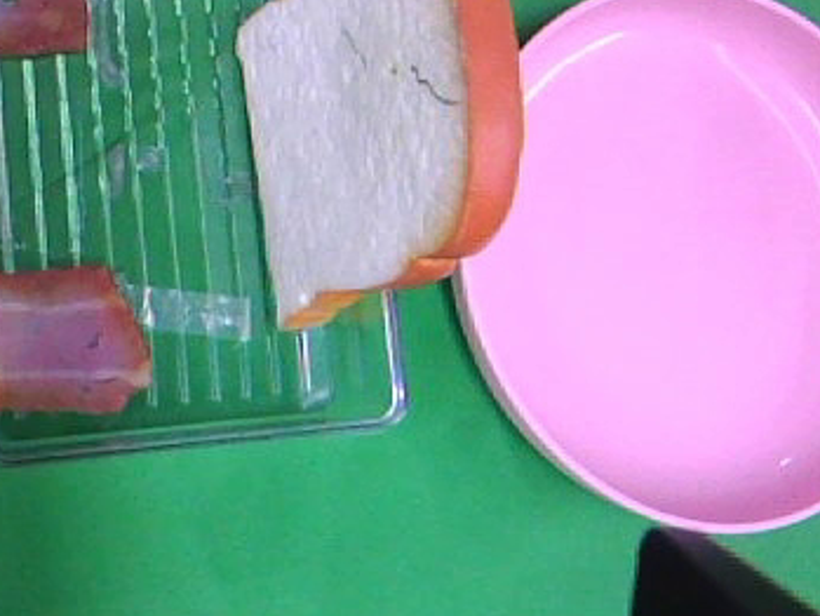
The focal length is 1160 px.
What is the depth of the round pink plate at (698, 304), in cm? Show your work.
Actual span ≈ 20.4 cm
Edges: (638, 511), (784, 8)
Span in the image = sqrt((784 - 638)^2 + (511 - 8)^2) = 524 px
Depth = focal length * actual span / span in the image = 1160 * 20.4 / 524 = 45.2 cm
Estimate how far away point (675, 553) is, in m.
0.11
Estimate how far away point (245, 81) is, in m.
0.41
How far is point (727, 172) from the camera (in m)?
0.47
